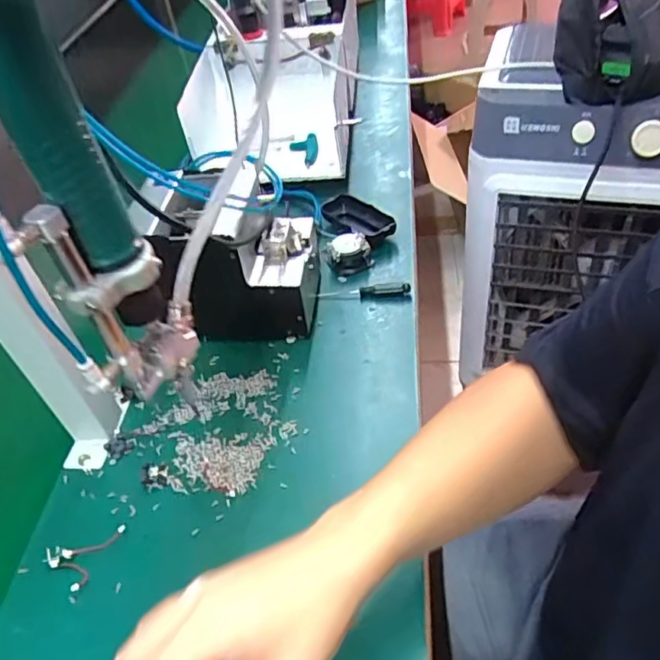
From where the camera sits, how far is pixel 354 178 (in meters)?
0.891

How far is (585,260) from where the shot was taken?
0.813 meters

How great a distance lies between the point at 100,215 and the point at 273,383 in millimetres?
343

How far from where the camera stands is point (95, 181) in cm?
29.4

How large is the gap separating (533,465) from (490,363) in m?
0.578

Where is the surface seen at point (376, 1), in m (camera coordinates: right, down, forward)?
(0.112, -0.776, 1.416)

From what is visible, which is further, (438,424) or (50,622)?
(50,622)

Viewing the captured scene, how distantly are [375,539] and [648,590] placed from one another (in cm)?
15.4

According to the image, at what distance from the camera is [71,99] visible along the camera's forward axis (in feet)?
0.894

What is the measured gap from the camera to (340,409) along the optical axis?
1.918 ft

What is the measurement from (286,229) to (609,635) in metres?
0.471

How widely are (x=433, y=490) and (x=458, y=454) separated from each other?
3.2cm

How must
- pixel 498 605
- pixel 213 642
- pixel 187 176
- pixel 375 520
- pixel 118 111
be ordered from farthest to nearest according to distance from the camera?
pixel 118 111 → pixel 187 176 → pixel 498 605 → pixel 375 520 → pixel 213 642

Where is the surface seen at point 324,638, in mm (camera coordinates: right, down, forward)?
(-3, 172, 321)

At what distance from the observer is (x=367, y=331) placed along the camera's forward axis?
661 millimetres

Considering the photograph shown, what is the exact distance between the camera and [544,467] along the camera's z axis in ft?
1.377

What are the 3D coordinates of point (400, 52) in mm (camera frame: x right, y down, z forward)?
(156, -604, 1297)

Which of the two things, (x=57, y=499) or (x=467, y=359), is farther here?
(x=467, y=359)

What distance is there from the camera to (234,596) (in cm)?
32.6

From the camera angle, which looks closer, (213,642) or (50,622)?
(213,642)

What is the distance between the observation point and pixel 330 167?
2.938 feet

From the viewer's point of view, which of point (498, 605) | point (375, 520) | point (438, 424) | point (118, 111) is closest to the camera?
point (375, 520)

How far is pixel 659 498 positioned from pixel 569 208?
0.529 m
